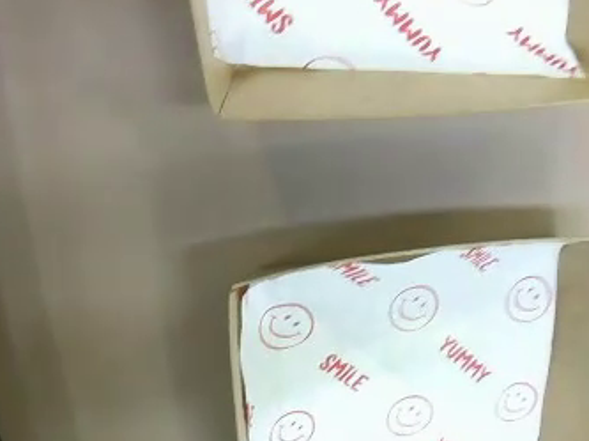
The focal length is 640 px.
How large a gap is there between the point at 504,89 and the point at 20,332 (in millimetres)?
170

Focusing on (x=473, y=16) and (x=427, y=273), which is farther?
(x=427, y=273)

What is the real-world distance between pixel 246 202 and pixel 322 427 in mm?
87

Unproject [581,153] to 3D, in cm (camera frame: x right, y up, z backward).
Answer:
(10.1, 2.6, -21.0)

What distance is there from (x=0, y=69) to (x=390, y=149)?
0.120 metres

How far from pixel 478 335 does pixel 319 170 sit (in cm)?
8.5

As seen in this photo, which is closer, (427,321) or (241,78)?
(241,78)

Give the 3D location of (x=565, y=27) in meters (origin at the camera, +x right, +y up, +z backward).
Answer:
(0.089, 0.065, -0.193)

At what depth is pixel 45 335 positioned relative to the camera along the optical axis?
0.195m

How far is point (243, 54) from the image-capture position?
18.2 cm

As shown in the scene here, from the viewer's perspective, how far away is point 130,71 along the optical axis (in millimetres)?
179

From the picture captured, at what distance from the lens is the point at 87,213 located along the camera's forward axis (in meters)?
0.187

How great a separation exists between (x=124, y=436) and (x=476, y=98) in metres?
0.160

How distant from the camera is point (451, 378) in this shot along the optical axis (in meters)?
0.224

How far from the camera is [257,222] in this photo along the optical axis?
0.197m

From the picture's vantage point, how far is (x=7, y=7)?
0.167 meters

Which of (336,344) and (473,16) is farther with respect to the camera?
(336,344)

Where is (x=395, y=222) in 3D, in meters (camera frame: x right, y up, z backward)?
(0.032, 0.000, -0.205)

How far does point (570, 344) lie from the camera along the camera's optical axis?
0.221 meters

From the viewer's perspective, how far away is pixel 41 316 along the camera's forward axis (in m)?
0.193

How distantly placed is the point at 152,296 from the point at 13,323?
0.156 feet
